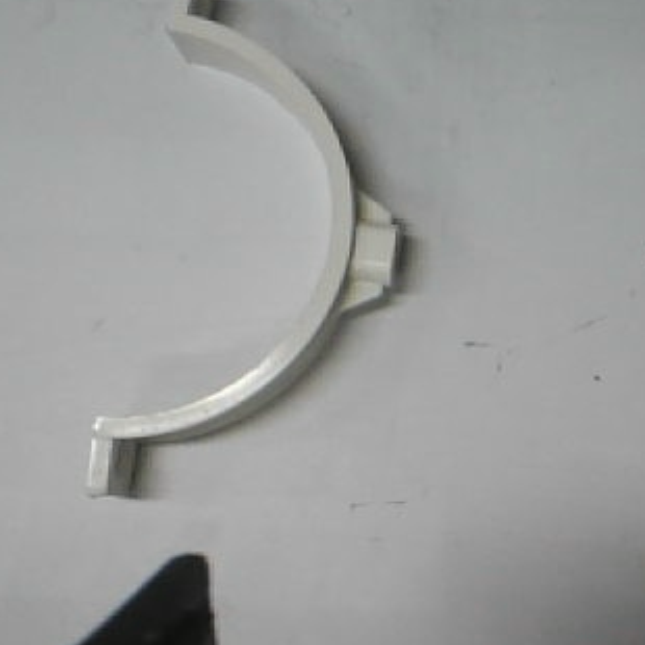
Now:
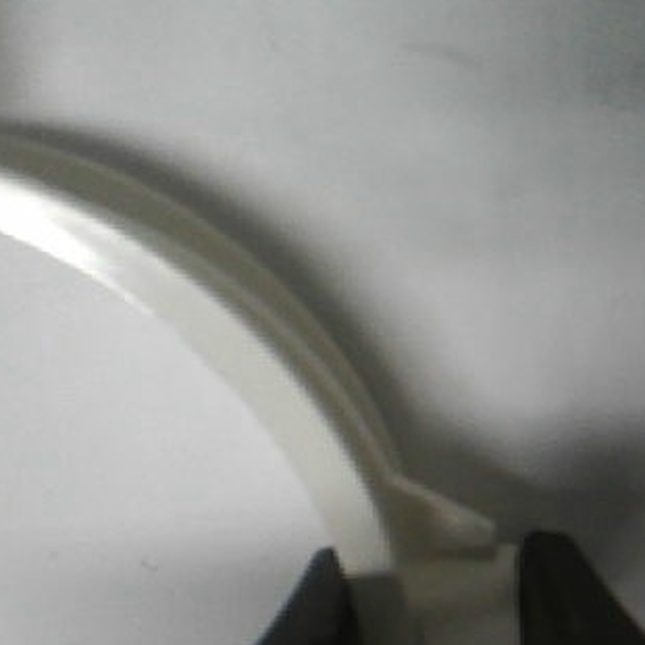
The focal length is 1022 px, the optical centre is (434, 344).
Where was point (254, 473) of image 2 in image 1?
[240, 224]
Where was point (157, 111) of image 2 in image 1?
[231, 74]
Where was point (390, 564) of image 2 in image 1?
on the gripper
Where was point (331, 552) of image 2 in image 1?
on the gripper
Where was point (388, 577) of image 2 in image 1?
on the gripper
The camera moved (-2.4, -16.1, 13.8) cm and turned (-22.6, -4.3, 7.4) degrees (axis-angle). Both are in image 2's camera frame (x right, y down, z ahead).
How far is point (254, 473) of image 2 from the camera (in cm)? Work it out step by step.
In image 1: (240, 224)
Lens distortion: small
Corrected for the turn = (240, 224) rotated by (22.6, 4.3, -7.4) degrees = (255, -197)
Disparity in y = -197 − 473 = -670 px
Pixels from centre = -197 − 344 = -541 px
Depth = (focal length × move down − pixels from centre × move ahead) / disparity = (1022 × (-16.1) − (-541) × 13.8) / (-670) = (-16454.2 − (-7465.8)) / (-670) = -8988.4 / (-670) = 13.4 cm
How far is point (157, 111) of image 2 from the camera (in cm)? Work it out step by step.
In image 1: (231, 74)
Lens distortion: small
Corrected for the turn = (231, 74) rotated by (22.6, 4.3, -7.4) degrees = (208, -395)
Disparity in y = -395 − 111 = -506 px
Pixels from centre = -395 − 344 = -739 px
Depth = (focal length × move down − pixels from centre × move ahead) / disparity = (1022 × (-16.1) − (-739) × 13.8) / (-506) = (-16454.2 − (-10198.2)) / (-506) = -6256 / (-506) = 12.4 cm
